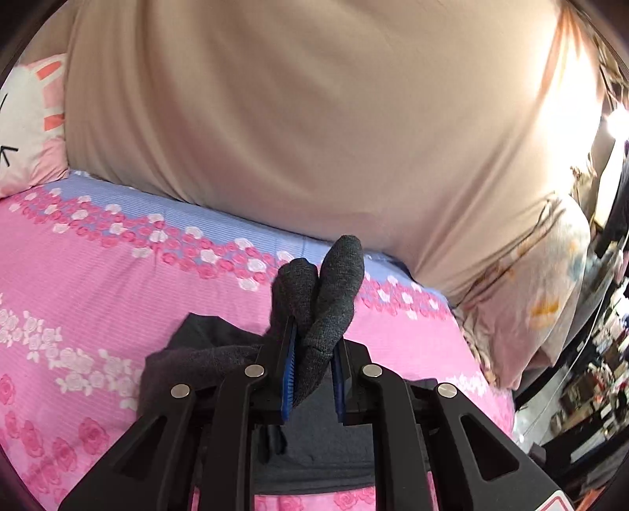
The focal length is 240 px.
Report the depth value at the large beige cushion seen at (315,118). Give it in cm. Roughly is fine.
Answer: I'd estimate 33 centimeters.
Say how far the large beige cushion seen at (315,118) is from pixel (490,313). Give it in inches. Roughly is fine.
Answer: ~28 inches
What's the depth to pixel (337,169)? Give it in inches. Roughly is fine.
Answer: Looks like 16 inches.
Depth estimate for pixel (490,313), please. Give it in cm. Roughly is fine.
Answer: Somewhere near 59 centimeters.
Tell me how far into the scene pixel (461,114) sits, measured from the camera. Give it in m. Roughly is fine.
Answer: Somewhere near 0.33 meters.
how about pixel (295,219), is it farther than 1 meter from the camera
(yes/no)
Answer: No.
